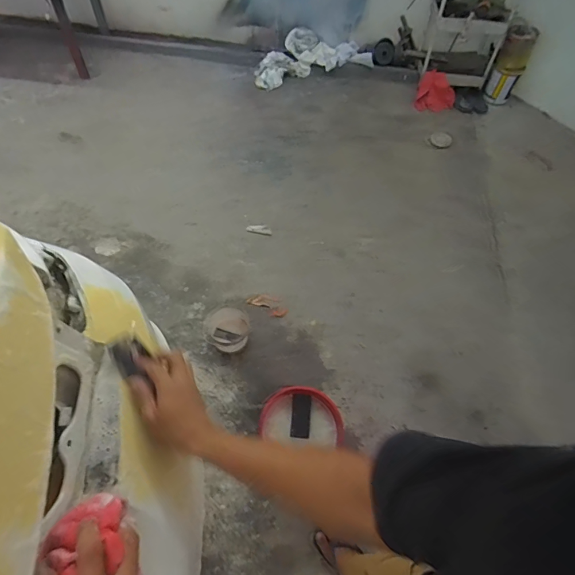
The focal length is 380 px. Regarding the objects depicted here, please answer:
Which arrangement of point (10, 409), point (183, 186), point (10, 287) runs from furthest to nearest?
point (183, 186) → point (10, 287) → point (10, 409)

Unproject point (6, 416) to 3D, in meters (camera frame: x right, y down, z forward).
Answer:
(-0.227, 0.104, 0.307)

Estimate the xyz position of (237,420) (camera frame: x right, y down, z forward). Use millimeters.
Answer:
(-190, 506, 1447)

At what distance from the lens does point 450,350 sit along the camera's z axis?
5.264ft

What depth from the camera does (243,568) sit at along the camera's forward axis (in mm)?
1235

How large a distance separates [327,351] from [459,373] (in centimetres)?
54.6

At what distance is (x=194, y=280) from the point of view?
169.5 cm

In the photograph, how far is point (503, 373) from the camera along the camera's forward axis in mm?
1535

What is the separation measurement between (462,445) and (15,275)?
457 millimetres

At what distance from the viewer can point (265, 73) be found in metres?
2.55

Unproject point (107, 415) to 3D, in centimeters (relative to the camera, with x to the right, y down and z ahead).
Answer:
(-23.6, 16.7, 50.0)

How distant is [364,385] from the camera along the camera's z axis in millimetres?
1531

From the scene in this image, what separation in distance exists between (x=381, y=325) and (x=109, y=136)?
175.0cm

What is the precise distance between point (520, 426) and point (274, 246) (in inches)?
49.50

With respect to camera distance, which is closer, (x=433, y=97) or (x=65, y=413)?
(x=65, y=413)

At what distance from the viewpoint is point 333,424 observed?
124.3 cm

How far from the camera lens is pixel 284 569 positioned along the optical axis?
1.25 m

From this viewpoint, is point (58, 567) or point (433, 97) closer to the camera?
point (58, 567)

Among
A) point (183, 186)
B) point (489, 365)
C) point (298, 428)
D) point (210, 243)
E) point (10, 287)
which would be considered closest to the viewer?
point (10, 287)

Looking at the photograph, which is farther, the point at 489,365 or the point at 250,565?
the point at 489,365

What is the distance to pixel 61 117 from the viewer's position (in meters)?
2.12

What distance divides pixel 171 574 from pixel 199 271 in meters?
1.33

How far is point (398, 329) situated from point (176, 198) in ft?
4.12
